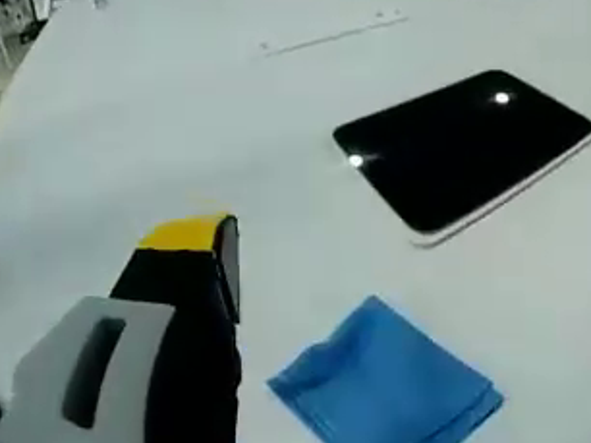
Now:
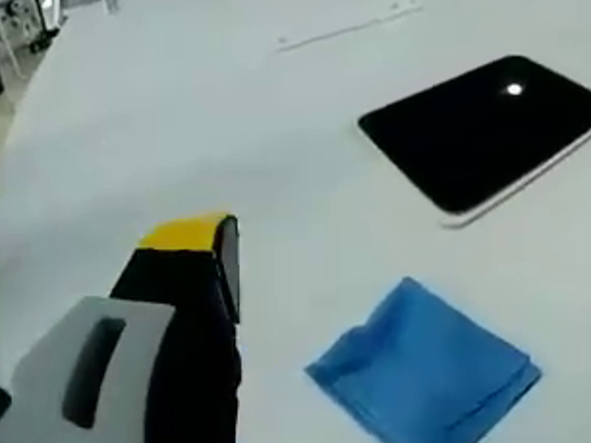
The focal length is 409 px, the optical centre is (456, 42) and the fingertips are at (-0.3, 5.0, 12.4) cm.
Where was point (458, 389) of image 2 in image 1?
[418, 412]
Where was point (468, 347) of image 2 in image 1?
[430, 369]
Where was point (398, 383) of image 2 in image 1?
[359, 403]
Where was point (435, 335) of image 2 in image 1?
[397, 356]
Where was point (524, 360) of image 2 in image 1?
[486, 385]
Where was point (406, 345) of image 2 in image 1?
[368, 364]
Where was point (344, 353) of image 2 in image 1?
[305, 369]
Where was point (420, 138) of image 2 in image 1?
[396, 152]
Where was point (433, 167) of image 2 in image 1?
[407, 183]
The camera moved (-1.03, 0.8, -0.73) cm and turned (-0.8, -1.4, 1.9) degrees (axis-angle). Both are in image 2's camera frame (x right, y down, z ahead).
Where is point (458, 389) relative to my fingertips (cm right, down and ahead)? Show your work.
Match in image 1: (418, 412)
Lens distortion: too large to triangulate
Estimated depth ≈ 15.8 cm
Right of the camera ≈ 0.1 cm
Down from the camera ≈ 18.4 cm
Offset = (right, down, depth) - fingertips = (0.1, 18.4, 15.8) - (-0.3, 5.0, 12.4) = (0.4, 13.4, 3.4) cm
Between the fingers? no
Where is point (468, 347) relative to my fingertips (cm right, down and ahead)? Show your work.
Match in image 1: (430, 369)
Lens distortion: too large to triangulate
Estimated depth ≈ 18.5 cm
Right of the camera ≈ 0.7 cm
Down from the camera ≈ 17.3 cm
Offset = (right, down, depth) - fingertips = (0.7, 17.3, 18.5) - (-0.3, 5.0, 12.4) = (1.0, 12.3, 6.1) cm
Between the fingers? no
